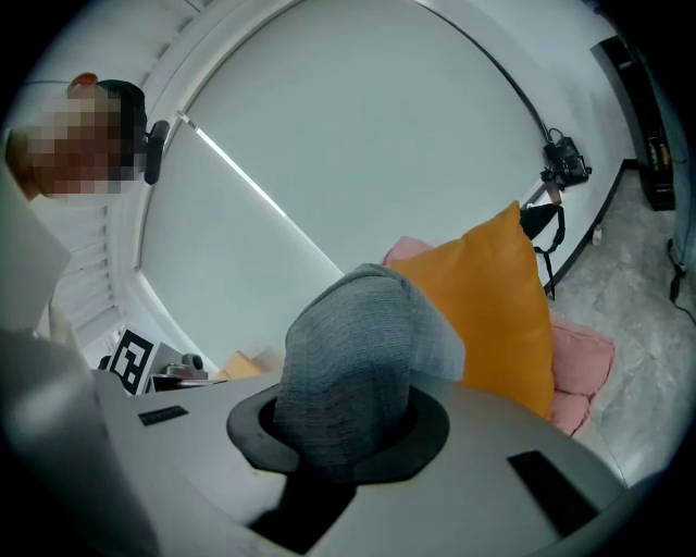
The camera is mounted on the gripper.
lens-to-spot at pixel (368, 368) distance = 65 mm
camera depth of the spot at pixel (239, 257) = 937 mm
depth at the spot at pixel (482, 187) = 644 mm
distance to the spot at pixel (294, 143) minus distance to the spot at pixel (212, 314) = -489 mm
